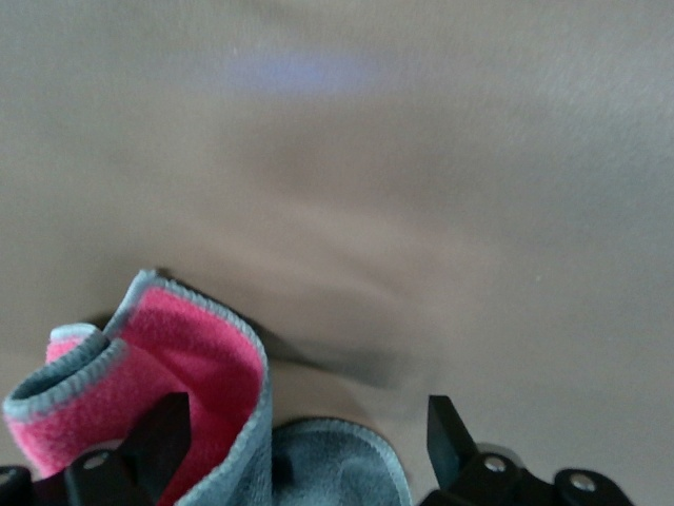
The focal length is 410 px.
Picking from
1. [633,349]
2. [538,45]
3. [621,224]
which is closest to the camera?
[538,45]

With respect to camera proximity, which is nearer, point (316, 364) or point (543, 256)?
point (543, 256)

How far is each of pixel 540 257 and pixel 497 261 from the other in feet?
0.051

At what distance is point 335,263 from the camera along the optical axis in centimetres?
15.2

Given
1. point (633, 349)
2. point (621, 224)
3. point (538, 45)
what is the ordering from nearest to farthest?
point (538, 45) < point (621, 224) < point (633, 349)

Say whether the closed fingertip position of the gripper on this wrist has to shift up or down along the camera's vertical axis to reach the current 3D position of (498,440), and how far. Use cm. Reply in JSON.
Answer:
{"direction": "down", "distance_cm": 2.6}

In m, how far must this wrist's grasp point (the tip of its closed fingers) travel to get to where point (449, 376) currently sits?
0.058

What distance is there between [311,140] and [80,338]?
4.15 inches

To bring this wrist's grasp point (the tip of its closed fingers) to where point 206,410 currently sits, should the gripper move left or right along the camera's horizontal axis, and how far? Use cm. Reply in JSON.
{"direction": "left", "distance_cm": 4.2}

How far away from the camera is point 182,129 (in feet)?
0.436

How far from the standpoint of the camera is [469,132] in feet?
0.429

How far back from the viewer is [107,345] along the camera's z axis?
0.449 ft

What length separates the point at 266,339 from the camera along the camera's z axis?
0.167 meters

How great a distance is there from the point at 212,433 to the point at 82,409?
0.172 ft

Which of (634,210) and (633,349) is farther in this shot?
(633,349)

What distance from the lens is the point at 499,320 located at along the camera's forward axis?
16.0 cm

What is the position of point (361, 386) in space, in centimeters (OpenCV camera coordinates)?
(1.0, 5.7, 17.6)

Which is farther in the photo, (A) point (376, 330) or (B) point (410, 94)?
(A) point (376, 330)

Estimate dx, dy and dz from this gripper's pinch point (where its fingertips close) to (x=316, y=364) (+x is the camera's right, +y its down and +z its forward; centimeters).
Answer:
(0.1, -1.4, 0.8)

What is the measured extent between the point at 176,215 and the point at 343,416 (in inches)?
4.43

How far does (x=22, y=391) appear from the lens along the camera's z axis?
12.0 cm

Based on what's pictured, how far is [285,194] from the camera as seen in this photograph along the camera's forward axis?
141 mm

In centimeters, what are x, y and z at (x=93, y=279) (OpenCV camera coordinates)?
(-9.6, 1.0, 15.8)

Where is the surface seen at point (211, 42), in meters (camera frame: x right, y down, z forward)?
(-0.039, -0.064, 0.122)

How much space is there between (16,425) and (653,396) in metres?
0.233

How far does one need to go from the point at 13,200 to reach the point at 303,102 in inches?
4.37

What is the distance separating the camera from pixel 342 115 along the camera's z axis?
0.130 metres
